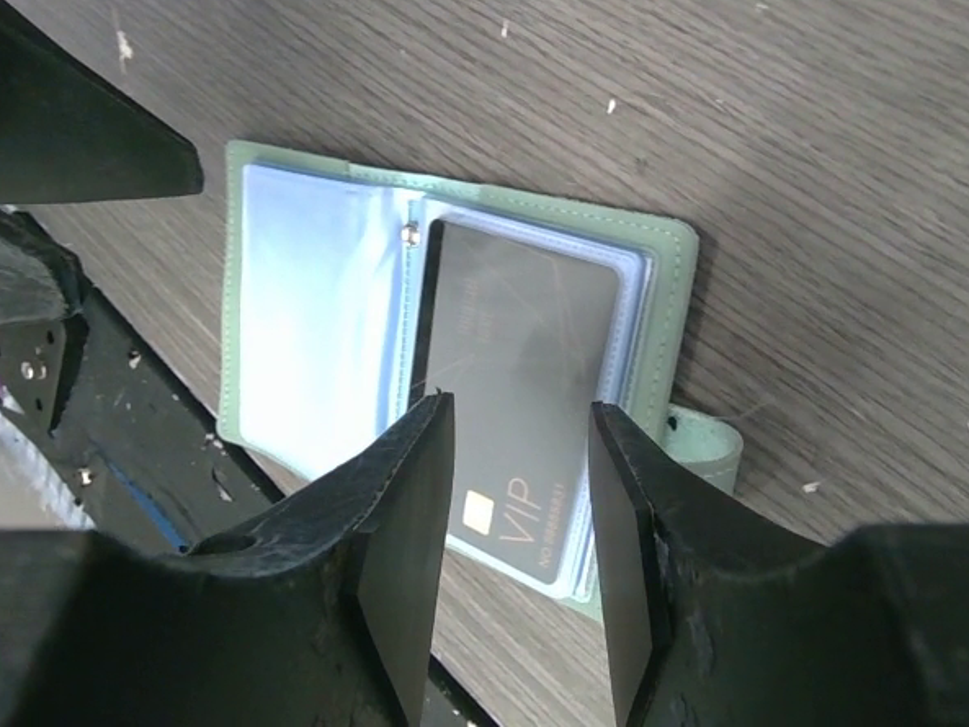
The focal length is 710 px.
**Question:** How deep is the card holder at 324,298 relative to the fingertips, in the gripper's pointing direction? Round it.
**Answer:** 2 in

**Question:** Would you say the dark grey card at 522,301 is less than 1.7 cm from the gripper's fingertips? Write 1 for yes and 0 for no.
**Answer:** 0

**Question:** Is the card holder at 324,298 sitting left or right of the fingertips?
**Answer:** left

